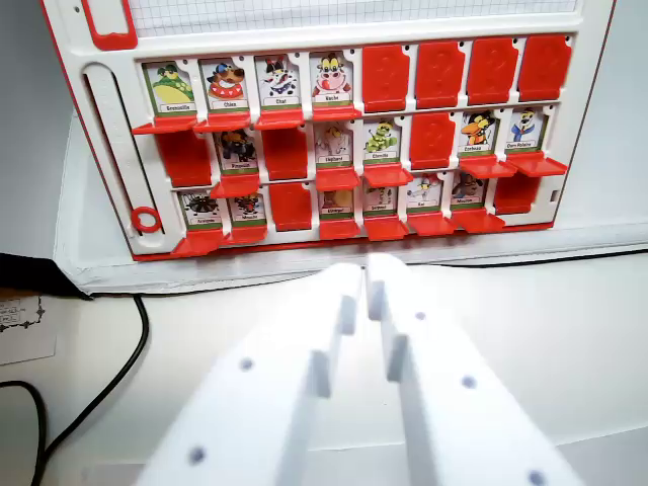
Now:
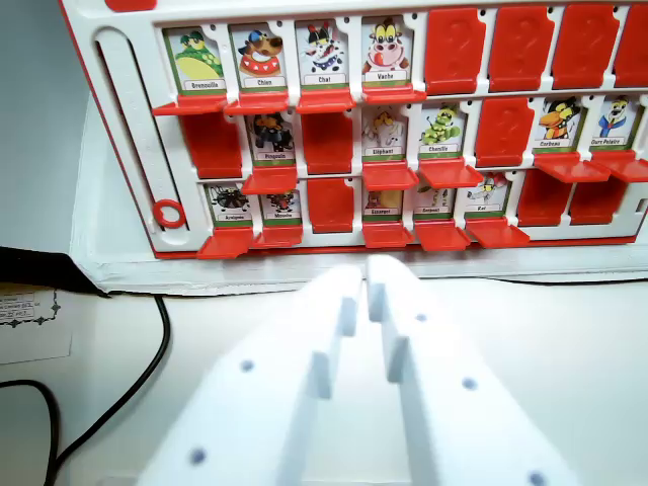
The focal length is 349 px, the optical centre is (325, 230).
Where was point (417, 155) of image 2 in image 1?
[362, 161]
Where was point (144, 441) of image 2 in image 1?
[128, 429]
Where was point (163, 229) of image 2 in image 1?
[140, 233]
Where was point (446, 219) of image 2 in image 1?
[391, 214]
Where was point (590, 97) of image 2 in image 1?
[501, 110]
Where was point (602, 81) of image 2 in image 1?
[509, 97]
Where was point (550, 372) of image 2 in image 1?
[486, 344]
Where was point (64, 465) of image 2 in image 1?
[51, 457]
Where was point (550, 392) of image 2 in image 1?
[486, 361]
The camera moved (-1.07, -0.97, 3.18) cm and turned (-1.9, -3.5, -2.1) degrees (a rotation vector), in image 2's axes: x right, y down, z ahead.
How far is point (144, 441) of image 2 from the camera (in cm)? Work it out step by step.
Match in image 1: (128, 429)
Lens distortion: small
With the camera's turn undone = (128, 429) rotated by (1.9, 3.5, 2.1) degrees = (152, 401)
Disparity in y = 401 − 441 = -40 px
Pixels from centre = 401 − 230 = 171 px
Depth = (focal length × move down − pixels from centre × move ahead) / disparity = (349 × (-0.97) − 171 × 3.18) / (-40) = (-338.53 − 543.78) / (-40) = -882.31 / (-40) = 22.1 cm
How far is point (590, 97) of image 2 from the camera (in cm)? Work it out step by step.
Match in image 1: (501, 110)
Lens distortion: small
With the camera's turn undone = (501, 110) rotated by (1.9, 3.5, 2.1) degrees = (536, 100)
Disparity in x = 536 − 590 = -54 px
Pixels from centre = 536 − 325 = 211 px
Depth = (focal length × move right − pixels from centre × move ahead) / disparity = (349 × (-1.07) − 211 × 3.18) / (-54) = (-373.43 − 670.98) / (-54) = -1044.41 / (-54) = 19.3 cm
